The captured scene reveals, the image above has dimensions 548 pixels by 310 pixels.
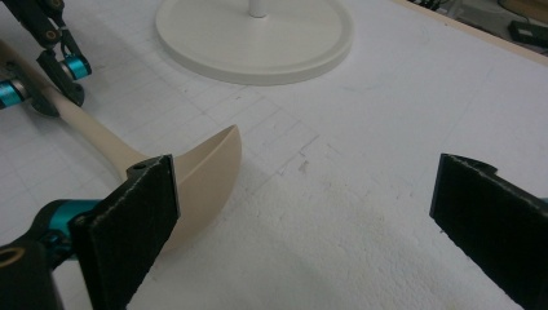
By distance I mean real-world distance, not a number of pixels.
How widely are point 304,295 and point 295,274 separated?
11 millimetres

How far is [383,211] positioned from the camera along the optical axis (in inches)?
6.89

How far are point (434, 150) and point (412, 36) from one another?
0.167 m

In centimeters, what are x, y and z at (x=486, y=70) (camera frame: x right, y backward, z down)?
(21.3, -27.9, -8.5)

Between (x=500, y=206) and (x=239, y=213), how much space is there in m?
0.126

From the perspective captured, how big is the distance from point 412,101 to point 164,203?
23.0 cm

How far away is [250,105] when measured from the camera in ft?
0.743

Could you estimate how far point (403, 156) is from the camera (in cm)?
20.3

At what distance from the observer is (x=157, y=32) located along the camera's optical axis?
0.284m

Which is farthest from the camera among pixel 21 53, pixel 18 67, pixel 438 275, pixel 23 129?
pixel 21 53

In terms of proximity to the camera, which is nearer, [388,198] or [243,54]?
[388,198]

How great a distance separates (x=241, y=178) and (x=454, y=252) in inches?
5.27

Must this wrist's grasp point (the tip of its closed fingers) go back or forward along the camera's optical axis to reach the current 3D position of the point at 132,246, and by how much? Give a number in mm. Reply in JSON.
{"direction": "back", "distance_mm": 47}

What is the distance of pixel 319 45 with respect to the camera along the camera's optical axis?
10.44 inches

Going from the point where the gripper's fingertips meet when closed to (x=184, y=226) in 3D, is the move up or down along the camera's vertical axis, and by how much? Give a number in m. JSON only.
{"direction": "down", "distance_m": 0.021}

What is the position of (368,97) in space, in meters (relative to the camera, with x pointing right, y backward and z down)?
(0.082, -0.242, -0.049)

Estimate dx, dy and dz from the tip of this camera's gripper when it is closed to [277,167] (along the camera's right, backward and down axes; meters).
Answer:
(-0.006, -0.078, 0.002)

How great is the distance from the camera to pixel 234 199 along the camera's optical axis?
17.4 centimetres

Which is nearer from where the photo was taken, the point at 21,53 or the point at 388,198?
the point at 388,198

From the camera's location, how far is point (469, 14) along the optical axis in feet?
5.369

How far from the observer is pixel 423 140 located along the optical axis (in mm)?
214

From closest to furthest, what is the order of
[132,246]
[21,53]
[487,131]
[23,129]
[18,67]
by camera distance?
[132,246] → [18,67] → [23,129] → [487,131] → [21,53]

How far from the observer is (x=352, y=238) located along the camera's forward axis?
163 mm

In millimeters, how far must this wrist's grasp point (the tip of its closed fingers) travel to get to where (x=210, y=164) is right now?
37

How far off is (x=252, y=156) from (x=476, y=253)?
13.8 centimetres

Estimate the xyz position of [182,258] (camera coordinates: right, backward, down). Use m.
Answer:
(-0.049, -0.150, 0.056)

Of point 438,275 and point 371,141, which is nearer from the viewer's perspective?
point 438,275
